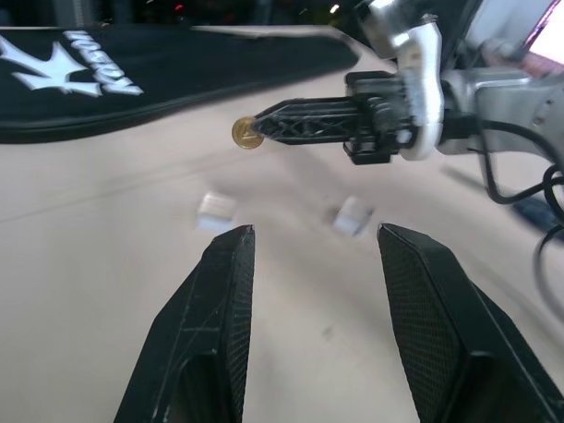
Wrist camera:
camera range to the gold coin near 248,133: 26 cm.
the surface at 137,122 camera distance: 40 cm.
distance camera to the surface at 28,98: 37 cm.
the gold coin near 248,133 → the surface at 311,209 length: 12 cm.
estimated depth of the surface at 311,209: 36 cm.
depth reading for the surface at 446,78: 27 cm.
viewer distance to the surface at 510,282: 34 cm.
